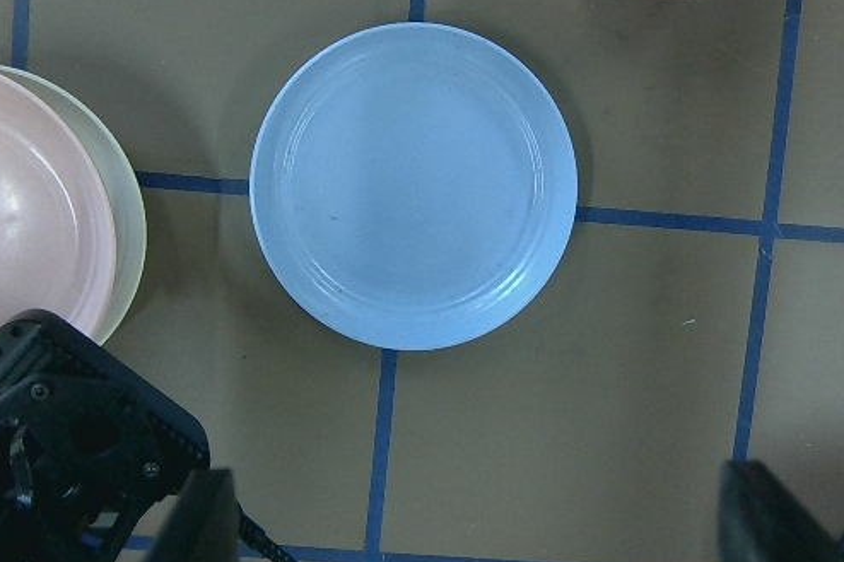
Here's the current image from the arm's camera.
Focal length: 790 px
The z-distance from the camera to the blue plate at (416, 169) is 50.6 cm.
Measured across, the blue plate at (416, 169) comes to 20.1 cm.
